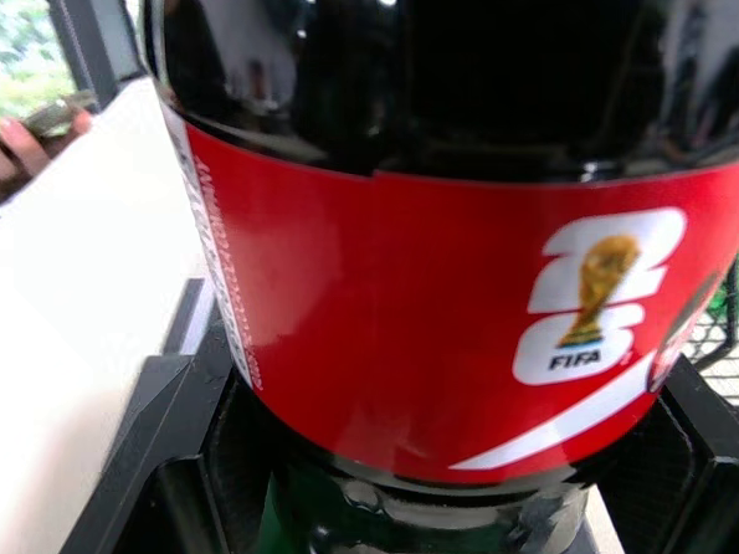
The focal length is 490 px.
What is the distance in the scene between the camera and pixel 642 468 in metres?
0.065

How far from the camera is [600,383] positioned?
0.174 feet

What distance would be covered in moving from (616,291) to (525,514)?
33 mm

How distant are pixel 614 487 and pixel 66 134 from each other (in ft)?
1.627

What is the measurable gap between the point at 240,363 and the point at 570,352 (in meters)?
0.039

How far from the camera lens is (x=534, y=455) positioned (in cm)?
5.5

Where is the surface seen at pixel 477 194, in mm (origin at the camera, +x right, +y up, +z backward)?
(9, 7, -40)

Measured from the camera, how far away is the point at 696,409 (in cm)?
6.1

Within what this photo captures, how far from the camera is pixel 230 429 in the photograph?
6.3 cm

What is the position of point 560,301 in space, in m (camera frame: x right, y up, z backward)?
(0.018, -0.002, -0.047)

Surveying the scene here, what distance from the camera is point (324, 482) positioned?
0.206ft

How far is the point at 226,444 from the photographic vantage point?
0.062m

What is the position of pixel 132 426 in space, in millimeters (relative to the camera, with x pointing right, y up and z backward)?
(-31, -19, -63)

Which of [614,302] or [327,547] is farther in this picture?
[327,547]

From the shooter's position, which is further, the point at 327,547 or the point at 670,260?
the point at 327,547

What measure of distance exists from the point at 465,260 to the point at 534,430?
0.076 ft

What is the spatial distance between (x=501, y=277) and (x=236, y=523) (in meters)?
0.050

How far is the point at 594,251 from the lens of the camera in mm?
44

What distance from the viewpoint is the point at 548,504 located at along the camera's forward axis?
63mm

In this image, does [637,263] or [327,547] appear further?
[327,547]
